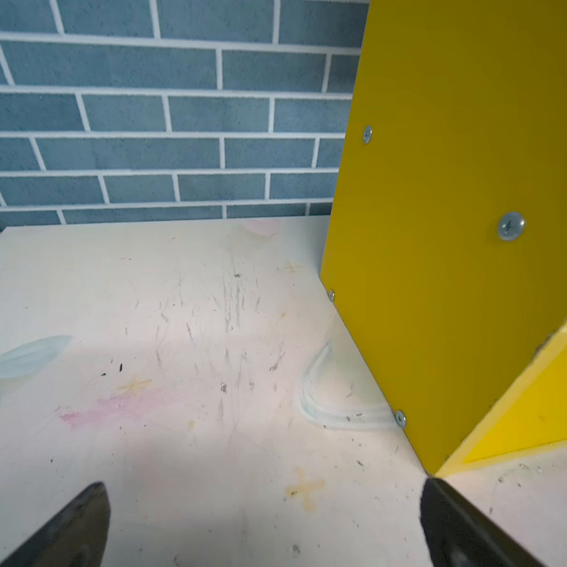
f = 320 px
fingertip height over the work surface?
roughly 3.9 inches
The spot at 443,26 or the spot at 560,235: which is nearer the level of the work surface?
the spot at 560,235
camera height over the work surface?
roughly 7.8 inches
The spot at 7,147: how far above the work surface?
roughly 3.2 inches
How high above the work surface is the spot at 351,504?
roughly 0.0 inches
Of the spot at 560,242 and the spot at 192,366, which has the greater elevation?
the spot at 560,242
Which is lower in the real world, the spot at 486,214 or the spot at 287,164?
the spot at 287,164
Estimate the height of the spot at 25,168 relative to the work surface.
roughly 2.3 inches
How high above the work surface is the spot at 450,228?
roughly 5.0 inches
